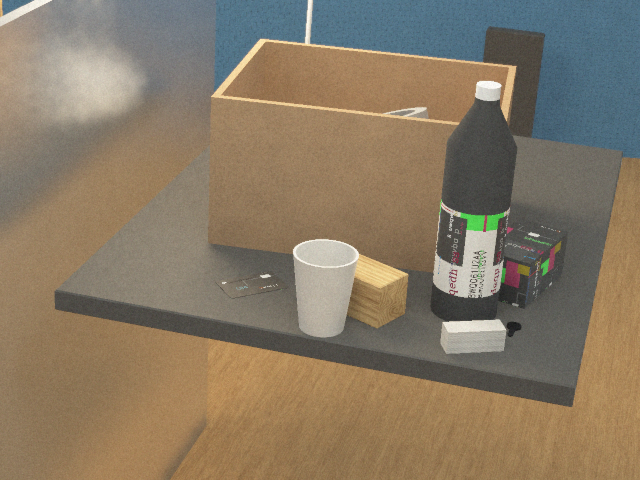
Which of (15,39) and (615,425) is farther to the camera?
(615,425)

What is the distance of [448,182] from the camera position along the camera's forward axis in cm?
164.1

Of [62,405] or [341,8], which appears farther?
[341,8]

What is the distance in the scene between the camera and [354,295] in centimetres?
168.3

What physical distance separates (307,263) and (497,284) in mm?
264

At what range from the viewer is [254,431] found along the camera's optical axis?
281.6cm

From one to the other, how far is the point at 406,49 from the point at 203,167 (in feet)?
7.608

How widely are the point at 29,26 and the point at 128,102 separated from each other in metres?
0.385

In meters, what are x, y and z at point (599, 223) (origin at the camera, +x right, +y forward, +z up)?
(0.431, 2.025, 0.025)

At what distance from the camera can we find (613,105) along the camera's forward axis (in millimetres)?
4406

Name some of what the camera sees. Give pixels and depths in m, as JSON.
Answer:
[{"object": "cup", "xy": [324, 285], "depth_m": 1.606}, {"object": "bottle", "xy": [474, 211], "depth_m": 1.631}]

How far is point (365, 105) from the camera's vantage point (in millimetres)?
2060

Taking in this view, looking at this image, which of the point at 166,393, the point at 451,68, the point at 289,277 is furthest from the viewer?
the point at 166,393

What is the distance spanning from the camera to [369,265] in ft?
5.594

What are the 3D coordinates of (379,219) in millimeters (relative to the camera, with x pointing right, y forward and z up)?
(82, 1816, 28)

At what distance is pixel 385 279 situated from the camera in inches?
65.76

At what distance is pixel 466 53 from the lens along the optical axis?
435.2 cm

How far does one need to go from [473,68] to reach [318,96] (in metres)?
0.248
